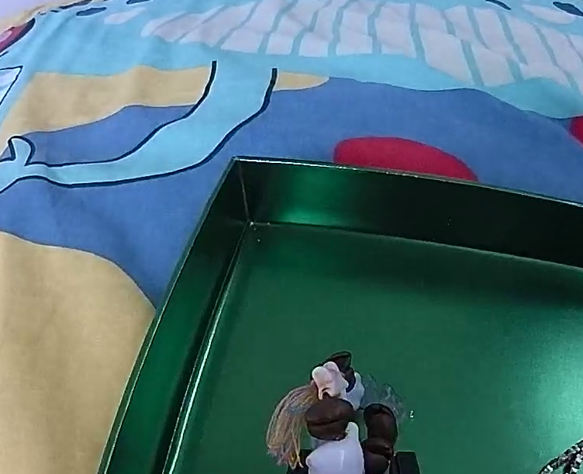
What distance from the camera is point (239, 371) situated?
14.8 cm

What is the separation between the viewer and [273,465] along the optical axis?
4.93 inches

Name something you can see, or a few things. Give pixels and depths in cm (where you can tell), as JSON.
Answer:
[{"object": "green metal tray", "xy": [537, 228], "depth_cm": 16.3}, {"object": "brown bead bracelet", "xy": [370, 456]}]

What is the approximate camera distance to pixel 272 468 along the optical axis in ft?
0.409

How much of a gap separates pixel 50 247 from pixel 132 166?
6.2 centimetres

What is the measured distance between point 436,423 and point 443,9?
0.397 meters

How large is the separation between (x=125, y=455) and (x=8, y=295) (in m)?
0.113

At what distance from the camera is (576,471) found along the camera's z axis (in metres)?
0.113

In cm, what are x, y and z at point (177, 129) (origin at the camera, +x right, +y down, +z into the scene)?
(-6.4, -6.2, 25.8)

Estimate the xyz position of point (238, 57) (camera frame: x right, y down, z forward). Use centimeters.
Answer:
(-4.0, -13.0, 32.5)

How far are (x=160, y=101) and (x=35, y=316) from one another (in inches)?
6.52

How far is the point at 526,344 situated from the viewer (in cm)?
14.8

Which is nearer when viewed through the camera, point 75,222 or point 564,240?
point 564,240

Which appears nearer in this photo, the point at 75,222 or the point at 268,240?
the point at 268,240

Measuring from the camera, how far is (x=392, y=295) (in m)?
0.166

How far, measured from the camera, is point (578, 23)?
16.66 inches

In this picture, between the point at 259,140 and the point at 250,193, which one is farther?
the point at 259,140

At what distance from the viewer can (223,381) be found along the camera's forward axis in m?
0.146
